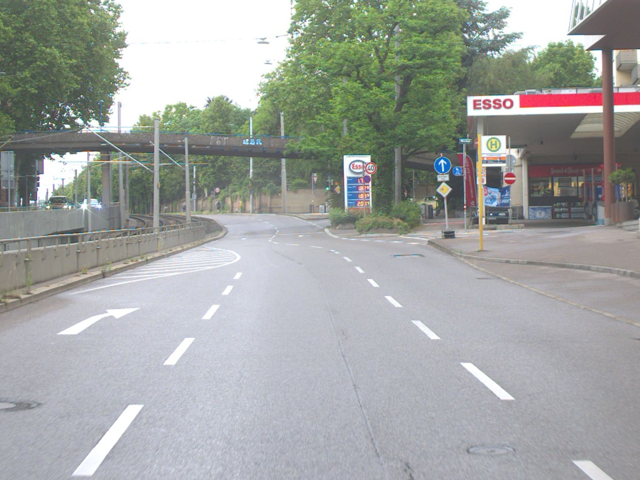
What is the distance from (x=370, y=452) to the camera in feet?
30.5

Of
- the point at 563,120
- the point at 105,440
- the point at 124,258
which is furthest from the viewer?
the point at 563,120

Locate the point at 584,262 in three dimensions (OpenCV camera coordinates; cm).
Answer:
(645, 54, 3555)

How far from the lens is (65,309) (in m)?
22.4

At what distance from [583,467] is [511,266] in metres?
27.9

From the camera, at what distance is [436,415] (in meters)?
11.3

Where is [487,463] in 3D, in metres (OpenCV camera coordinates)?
(1.03, 1.37, 9.03)

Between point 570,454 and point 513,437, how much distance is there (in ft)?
2.24

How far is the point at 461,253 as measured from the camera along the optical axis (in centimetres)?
4346

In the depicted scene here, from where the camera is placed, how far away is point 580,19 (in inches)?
1979

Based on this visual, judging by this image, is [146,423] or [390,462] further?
[146,423]

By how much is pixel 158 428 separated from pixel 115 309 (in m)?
12.3

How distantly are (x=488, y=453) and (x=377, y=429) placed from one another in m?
1.05

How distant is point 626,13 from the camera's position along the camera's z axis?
152 feet

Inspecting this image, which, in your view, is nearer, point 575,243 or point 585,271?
point 585,271

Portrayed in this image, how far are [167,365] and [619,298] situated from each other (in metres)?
12.8

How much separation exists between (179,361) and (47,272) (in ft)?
42.9

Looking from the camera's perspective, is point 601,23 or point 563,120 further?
point 563,120

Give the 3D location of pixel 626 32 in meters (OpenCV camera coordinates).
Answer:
(10.55, -7.08, 50.16)

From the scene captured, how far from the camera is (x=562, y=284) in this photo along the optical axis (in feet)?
97.4

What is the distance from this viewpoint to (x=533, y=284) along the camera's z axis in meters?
30.4

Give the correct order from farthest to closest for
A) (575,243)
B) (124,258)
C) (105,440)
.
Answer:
(575,243)
(124,258)
(105,440)

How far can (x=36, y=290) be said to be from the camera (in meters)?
24.4
